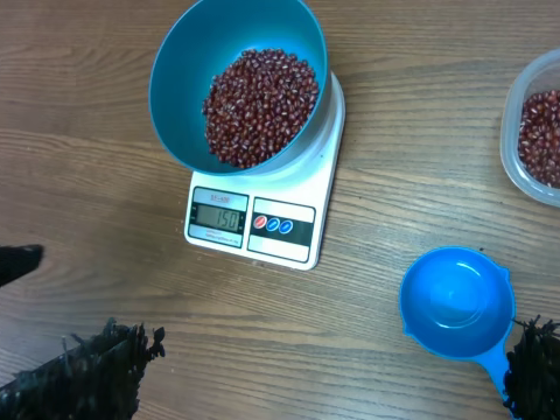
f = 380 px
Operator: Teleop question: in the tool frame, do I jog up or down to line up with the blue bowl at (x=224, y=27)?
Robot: In the tool frame, the vertical direction toward the blue bowl at (x=224, y=27) is up.
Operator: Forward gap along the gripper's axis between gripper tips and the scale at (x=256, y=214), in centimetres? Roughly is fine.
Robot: 28 cm.
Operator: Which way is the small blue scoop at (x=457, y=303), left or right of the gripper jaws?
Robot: Right, I think.
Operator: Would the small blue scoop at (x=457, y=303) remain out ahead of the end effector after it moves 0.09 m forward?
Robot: yes
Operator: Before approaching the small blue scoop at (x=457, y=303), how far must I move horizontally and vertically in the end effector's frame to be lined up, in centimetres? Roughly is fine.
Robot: Go 10 cm to the right and 13 cm down.
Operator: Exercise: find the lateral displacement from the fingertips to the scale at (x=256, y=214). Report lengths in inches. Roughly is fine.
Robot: 3 in to the left, roughly.
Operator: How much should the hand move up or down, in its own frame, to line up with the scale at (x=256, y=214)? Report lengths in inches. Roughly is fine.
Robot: In the gripper frame, the vertical correction needed to align with the scale at (x=256, y=214) is 4 in down.
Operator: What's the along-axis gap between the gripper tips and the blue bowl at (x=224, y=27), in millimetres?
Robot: Still 323 mm.
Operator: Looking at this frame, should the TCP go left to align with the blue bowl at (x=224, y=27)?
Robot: yes
